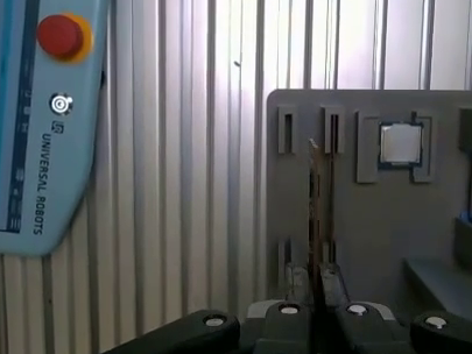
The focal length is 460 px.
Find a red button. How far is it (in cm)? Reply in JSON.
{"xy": [60, 34], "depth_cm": 32.0}
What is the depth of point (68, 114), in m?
0.345
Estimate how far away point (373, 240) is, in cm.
39.2
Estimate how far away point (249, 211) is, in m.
0.392
